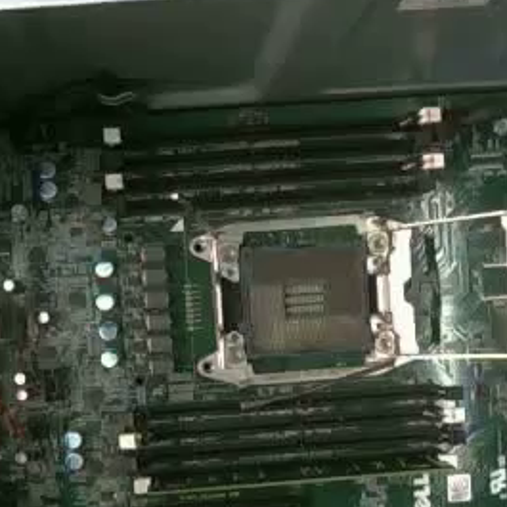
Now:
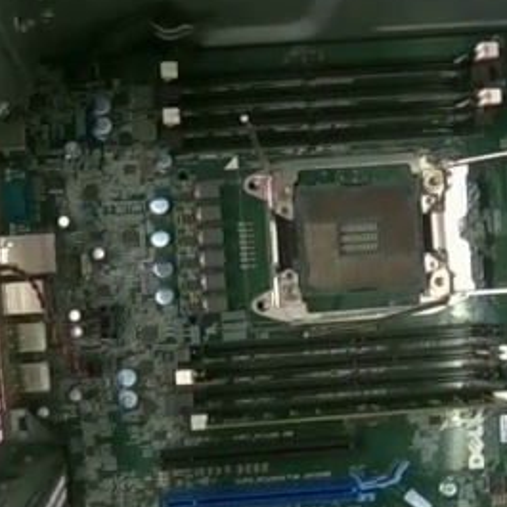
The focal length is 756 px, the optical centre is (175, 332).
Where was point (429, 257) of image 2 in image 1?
[375, 318]
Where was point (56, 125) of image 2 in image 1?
[3, 187]
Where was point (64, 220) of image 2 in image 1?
[8, 284]
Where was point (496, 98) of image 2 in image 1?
[439, 162]
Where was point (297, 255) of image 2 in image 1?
[242, 317]
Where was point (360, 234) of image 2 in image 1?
[306, 295]
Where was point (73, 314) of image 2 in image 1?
[19, 377]
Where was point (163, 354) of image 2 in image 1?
[110, 416]
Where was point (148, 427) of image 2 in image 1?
[95, 488]
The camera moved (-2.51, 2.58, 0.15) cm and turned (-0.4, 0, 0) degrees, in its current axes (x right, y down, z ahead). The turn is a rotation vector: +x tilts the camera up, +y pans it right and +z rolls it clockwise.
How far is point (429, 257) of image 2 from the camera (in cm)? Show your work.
In image 1: (375, 318)
Lens distortion: small
With the camera's turn undone = (375, 318) rotated by (0.4, 0, 0) degrees = (375, 313)
Shift in y = 313 - 257 = 56 px
Pixels from centre = 313 - 332 = -19 px
Depth = (focal length · move down - pixels from centre · move ahead) / shift = (756 · 2.58 - (-19) · 0.15) / 56 = (1950.48 - (-2.85)) / 56 = 1953.33 / 56 = 34.9 cm
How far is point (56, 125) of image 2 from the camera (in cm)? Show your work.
In image 1: (3, 187)
Lens distortion: small
With the camera's turn undone = (3, 187) rotated by (0.4, 0, 0) degrees = (3, 182)
Shift in y = 182 - 125 = 57 px
Pixels from centre = 182 - 332 = -150 px
Depth = (focal length · move down - pixels from centre · move ahead) / shift = (756 · 2.58 - (-150) · 0.15) / 57 = (1950.48 - (-22.5)) / 57 = 1972.98 / 57 = 34.6 cm
